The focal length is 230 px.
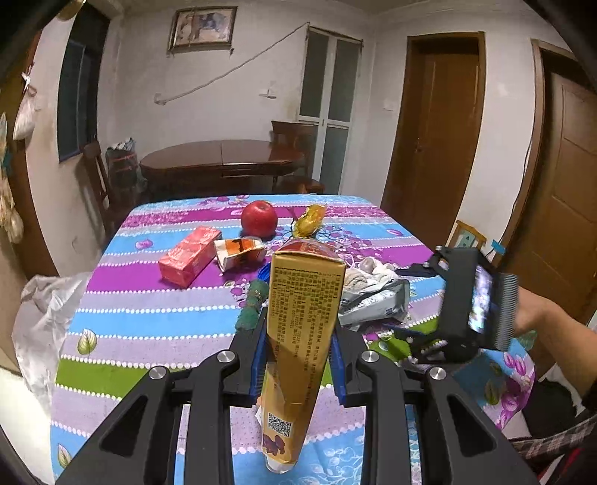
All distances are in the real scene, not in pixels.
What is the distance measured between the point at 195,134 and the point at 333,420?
2.27 m

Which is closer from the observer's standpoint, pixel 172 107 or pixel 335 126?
pixel 172 107

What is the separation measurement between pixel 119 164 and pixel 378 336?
7.119 feet

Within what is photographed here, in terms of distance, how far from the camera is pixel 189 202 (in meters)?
0.59

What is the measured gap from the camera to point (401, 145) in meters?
1.82

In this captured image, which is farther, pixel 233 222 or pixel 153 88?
pixel 153 88

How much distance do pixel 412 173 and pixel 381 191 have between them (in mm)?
377

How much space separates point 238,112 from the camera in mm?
1789

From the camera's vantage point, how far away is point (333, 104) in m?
2.05

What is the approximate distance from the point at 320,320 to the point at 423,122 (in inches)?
91.34

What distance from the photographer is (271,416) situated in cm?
10.1

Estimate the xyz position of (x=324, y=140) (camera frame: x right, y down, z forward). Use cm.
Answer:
(28.7, -123.6, 226.5)

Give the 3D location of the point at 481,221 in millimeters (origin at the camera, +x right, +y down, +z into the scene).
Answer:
(1243, -221, 1183)

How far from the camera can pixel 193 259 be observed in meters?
0.33

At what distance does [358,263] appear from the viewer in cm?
42.2

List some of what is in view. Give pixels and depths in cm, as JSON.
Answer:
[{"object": "table", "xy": [112, 317], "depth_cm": 24.4}, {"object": "gold box", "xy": [304, 317], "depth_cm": 8.7}]

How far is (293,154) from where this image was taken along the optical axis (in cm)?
135.9

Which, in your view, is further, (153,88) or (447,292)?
(153,88)
